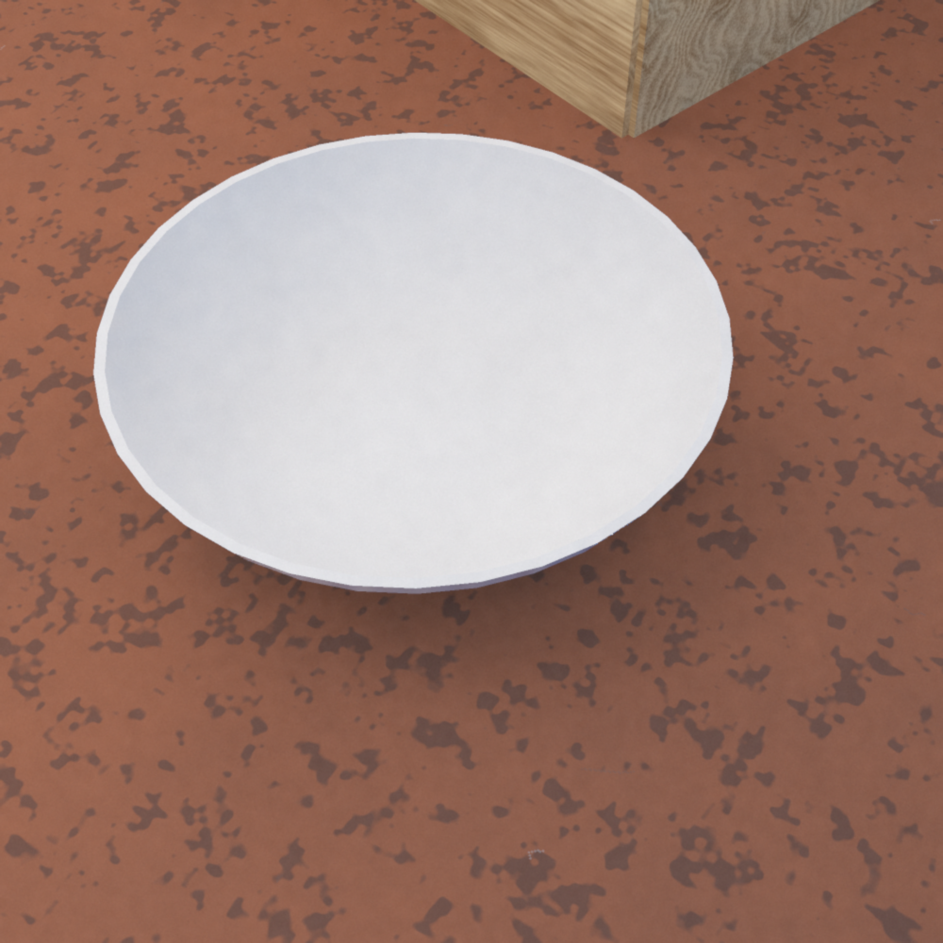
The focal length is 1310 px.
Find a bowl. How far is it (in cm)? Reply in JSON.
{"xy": [413, 361], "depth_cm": 42.1}
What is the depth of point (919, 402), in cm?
41.5
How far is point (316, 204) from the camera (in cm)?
43.4
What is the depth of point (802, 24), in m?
0.532
